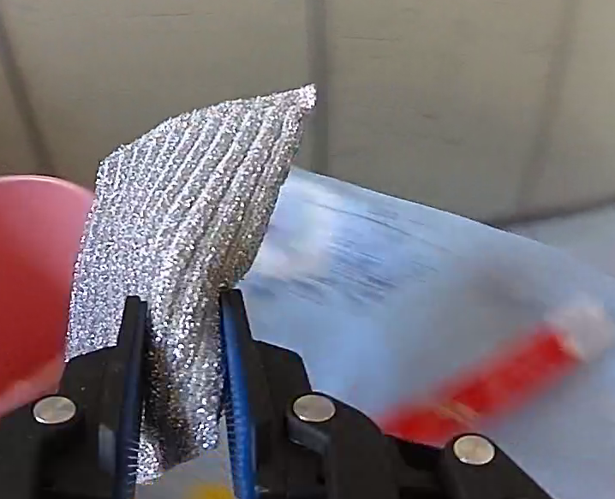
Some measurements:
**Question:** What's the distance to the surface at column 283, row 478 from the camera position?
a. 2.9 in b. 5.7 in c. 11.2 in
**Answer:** a

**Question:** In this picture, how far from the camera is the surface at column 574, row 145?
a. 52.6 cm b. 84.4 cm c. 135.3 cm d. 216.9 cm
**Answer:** b

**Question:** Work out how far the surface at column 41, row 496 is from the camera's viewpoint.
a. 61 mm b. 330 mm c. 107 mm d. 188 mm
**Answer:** a

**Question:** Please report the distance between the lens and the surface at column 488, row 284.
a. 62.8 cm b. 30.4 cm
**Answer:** b

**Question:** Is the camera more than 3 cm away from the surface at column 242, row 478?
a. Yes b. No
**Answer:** a

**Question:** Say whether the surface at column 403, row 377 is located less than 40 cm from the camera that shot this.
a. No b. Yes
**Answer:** b

